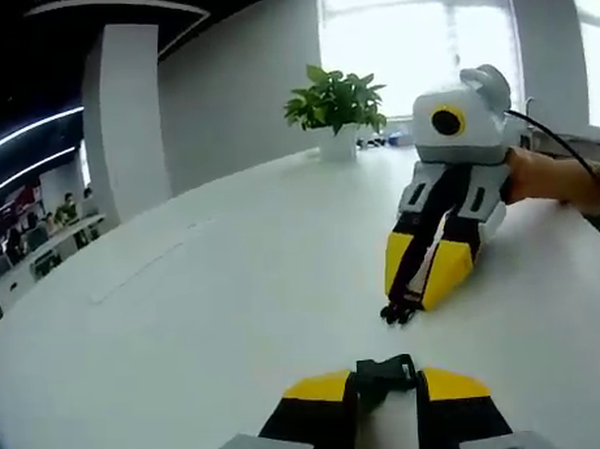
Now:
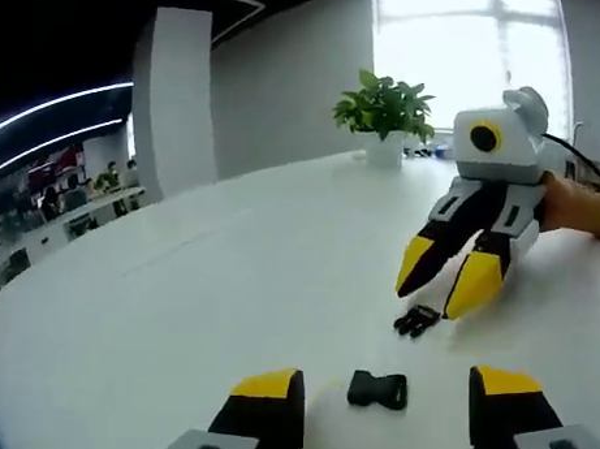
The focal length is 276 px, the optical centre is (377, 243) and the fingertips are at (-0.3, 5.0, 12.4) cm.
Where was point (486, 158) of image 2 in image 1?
[449, 141]
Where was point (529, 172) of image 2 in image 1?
[494, 152]
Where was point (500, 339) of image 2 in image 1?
[481, 313]
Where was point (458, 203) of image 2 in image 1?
[427, 191]
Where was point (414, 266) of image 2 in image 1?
[399, 265]
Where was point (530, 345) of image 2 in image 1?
[511, 317]
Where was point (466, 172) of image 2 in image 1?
[429, 157]
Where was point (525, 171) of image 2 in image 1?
[490, 151]
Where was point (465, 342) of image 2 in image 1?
[449, 320]
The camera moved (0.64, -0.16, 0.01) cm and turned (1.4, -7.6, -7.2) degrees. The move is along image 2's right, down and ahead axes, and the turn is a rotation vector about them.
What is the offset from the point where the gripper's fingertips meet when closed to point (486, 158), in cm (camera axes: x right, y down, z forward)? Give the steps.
Same point in image 1: (449, 141)
Lens distortion: too large to triangulate
Estimated depth ~ 20.3 cm
Right of the camera ~ 8.8 cm
Down from the camera ~ -6.9 cm
Offset = (right, down, depth) - fingertips = (8.8, -6.9, 20.3) - (-0.3, 5.0, 12.4) = (9.1, -11.9, 7.9) cm
Would closing now pinch that exact spot? no
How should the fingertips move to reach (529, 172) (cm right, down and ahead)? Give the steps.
Same point in image 1: (494, 152)
Lens distortion: too large to triangulate
Estimated depth ~ 19.0 cm
Right of the camera ~ 12.1 cm
Down from the camera ~ -5.7 cm
Offset = (right, down, depth) - fingertips = (12.1, -5.7, 19.0) - (-0.3, 5.0, 12.4) = (12.4, -10.7, 6.6) cm
Would closing now pinch that exact spot? no
